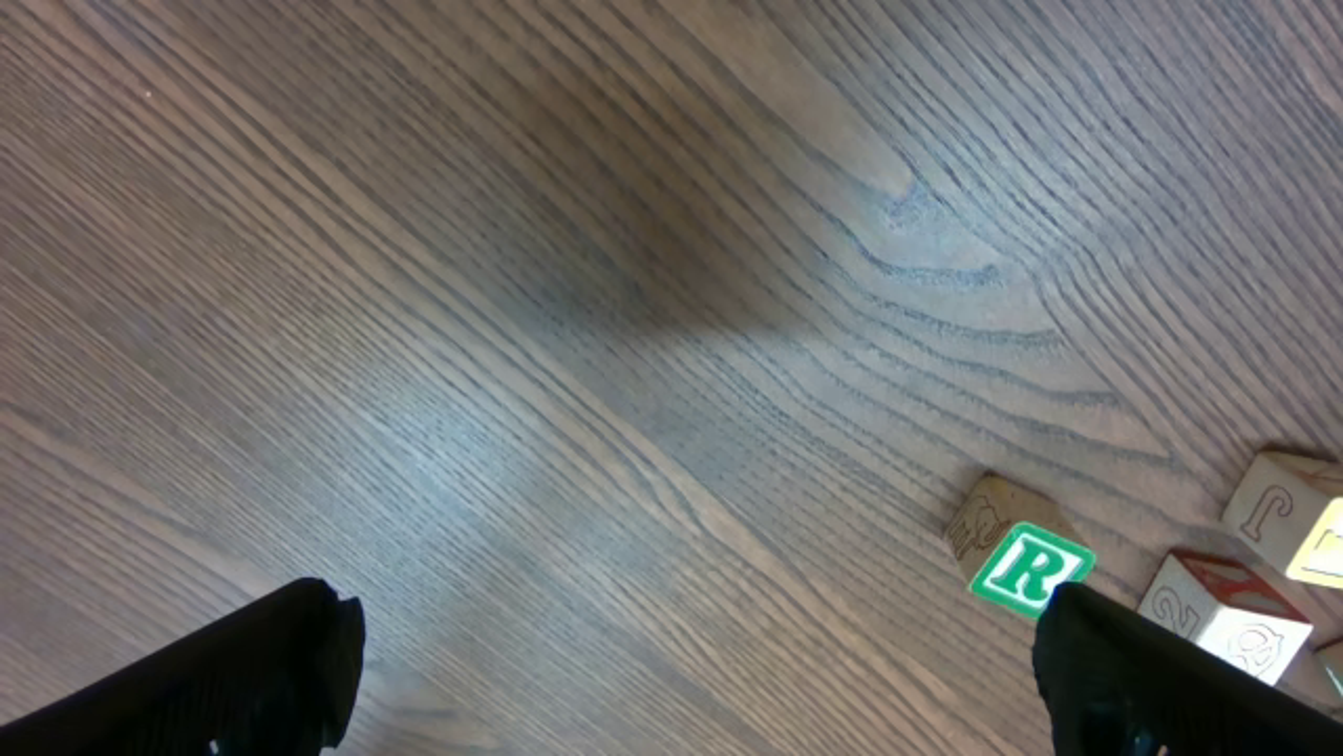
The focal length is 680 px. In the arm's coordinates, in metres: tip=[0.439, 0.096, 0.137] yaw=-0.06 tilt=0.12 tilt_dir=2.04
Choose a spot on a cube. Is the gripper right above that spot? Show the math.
Cube: pixel (1018, 549)
Where the gripper would land: (699, 333)
Error right in the image ≈ 0.104 m
Error up in the image ≈ -0.058 m
Image right, in the arm's axes = (cos(yaw), sin(yaw)) = (cos(-0.06), sin(-0.06)) = (0.998, -0.060)
Image up, in the arm's axes = (-sin(yaw), cos(yaw)) = (0.060, 0.998)
Move = error right × image right + error up × image up = 0.104 × (0.998, -0.060) + (-0.058) × (0.060, 0.998) = (0.100, -0.064) m
Goal = tip + move = (0.439, 0.096) + (0.100, -0.064) = (0.539, 0.032) m
Distance to move = √(0.100² + (-0.064)²) = 0.119 m
Lined up (within 0.02 m)? 0.119 ≥ 0.02, so no
